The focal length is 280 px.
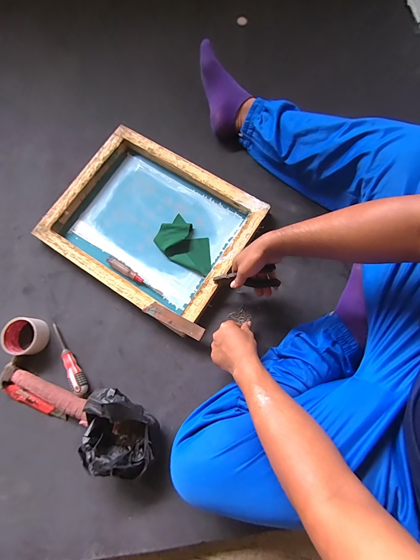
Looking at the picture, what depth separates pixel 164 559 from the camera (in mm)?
583

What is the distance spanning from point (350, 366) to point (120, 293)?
525 millimetres

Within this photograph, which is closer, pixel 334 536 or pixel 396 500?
pixel 334 536

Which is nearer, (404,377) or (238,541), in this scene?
(404,377)

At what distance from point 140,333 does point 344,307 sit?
1.532 ft

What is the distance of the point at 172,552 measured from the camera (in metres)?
0.574

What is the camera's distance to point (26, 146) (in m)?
0.810

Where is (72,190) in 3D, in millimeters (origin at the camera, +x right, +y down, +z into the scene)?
(-348, -229, 739)

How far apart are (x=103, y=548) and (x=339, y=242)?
0.741m

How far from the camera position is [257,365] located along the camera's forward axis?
1.643ft

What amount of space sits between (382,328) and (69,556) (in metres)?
0.757

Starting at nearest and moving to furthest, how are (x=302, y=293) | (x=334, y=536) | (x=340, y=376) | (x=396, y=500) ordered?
(x=334, y=536) → (x=396, y=500) → (x=340, y=376) → (x=302, y=293)

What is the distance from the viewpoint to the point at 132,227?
0.739 metres

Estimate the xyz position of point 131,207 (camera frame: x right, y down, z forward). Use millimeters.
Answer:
(-202, -191, 747)

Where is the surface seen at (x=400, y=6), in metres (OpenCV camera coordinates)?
(0.520, -0.744, 0.743)

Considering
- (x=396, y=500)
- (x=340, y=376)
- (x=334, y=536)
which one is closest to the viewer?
(x=334, y=536)

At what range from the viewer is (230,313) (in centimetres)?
66.2

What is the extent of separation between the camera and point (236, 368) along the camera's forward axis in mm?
512

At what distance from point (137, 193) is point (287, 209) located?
39.1cm

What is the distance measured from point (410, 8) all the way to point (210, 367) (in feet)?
3.545

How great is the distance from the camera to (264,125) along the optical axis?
0.669m

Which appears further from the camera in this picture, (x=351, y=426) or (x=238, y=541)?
(x=238, y=541)

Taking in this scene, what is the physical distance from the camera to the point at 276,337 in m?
0.636
